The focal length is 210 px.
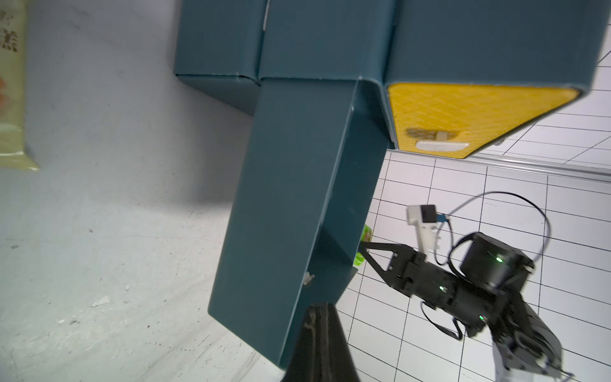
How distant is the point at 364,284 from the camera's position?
2.501 feet

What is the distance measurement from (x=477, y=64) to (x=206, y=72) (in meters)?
0.14

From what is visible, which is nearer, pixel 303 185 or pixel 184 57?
pixel 303 185

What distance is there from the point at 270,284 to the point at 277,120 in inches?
3.44

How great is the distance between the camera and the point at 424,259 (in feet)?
1.00

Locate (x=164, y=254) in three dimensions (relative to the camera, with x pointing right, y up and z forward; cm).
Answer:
(-12.5, -4.9, 17.8)

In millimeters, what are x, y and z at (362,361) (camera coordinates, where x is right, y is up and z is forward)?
(158, -523, 705)

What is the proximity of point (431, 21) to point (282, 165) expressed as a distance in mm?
90

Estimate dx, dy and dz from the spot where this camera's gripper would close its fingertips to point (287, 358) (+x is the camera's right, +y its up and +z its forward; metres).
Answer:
(-0.016, -0.041, 0.029)

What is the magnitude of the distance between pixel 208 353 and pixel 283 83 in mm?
294

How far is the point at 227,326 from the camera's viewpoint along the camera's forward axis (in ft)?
0.44

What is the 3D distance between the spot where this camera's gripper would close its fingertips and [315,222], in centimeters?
3.9

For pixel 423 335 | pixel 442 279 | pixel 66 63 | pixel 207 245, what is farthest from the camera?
pixel 423 335

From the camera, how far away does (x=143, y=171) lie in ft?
0.49

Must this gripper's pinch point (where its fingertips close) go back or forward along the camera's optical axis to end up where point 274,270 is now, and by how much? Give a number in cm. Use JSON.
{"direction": "forward", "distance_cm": 2.7}

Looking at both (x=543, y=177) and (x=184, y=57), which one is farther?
(x=543, y=177)

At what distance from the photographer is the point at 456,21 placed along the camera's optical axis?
0.09 m

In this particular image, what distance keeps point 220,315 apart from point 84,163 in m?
0.12

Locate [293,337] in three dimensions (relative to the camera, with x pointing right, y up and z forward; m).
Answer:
(-0.014, -0.088, 0.137)

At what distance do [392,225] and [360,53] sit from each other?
0.75 meters

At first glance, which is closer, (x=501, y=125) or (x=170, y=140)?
(x=501, y=125)

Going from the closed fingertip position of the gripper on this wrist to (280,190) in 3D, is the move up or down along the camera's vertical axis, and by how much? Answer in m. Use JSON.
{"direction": "up", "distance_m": 0.051}

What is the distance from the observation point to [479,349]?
0.63 meters

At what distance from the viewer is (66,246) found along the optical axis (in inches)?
4.81

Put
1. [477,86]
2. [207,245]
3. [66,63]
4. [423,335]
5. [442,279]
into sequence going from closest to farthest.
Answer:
1. [477,86]
2. [66,63]
3. [207,245]
4. [442,279]
5. [423,335]

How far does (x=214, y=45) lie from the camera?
0.13 meters
